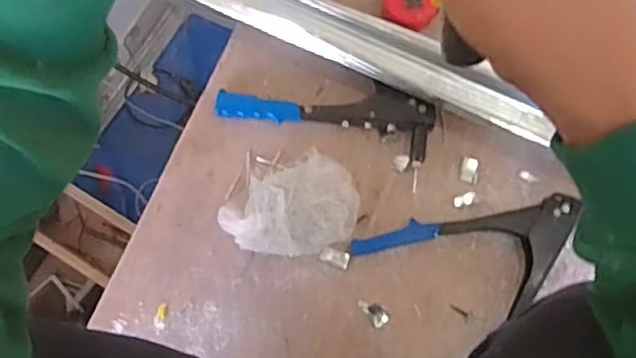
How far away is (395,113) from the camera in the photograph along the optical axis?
0.738m

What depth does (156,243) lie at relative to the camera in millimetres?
706

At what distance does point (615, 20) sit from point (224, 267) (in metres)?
0.539

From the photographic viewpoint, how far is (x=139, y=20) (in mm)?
1430

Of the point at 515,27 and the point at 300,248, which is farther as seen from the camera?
the point at 300,248

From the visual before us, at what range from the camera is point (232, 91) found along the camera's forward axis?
0.765 meters

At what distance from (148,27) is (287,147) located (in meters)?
0.840

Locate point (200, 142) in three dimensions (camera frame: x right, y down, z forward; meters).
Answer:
(-0.134, -0.041, 0.733)

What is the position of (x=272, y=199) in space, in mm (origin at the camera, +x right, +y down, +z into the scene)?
(-50, 23, 691)

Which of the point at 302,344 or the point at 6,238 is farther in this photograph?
the point at 302,344

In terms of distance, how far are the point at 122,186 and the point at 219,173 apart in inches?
26.73

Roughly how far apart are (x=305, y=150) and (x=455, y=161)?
0.170 metres

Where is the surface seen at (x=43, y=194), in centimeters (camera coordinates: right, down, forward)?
(-12.1, 0.7, 28.2)

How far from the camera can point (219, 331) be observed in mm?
694

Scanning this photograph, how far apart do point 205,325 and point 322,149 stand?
23.5cm

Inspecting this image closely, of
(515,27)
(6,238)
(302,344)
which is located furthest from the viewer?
(302,344)

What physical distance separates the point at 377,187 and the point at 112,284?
310mm

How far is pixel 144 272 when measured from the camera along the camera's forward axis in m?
0.701

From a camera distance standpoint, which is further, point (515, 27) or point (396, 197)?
point (396, 197)

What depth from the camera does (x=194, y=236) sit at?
71.2cm

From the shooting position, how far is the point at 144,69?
146.8cm

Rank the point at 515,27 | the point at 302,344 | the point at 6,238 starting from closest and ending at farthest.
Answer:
1. the point at 515,27
2. the point at 6,238
3. the point at 302,344

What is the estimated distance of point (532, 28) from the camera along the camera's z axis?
239mm
